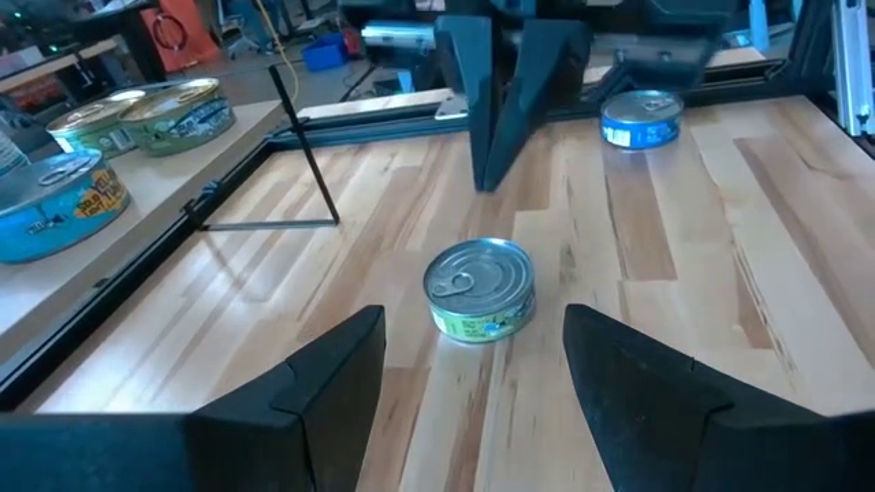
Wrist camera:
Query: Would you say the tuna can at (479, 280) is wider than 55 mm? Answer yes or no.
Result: Yes
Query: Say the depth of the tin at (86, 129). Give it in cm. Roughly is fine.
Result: It's about 37 cm away.
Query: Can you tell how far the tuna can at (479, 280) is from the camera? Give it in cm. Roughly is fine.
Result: Somewhere near 32 cm.
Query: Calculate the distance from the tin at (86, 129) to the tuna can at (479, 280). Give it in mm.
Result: It comes to 357 mm.
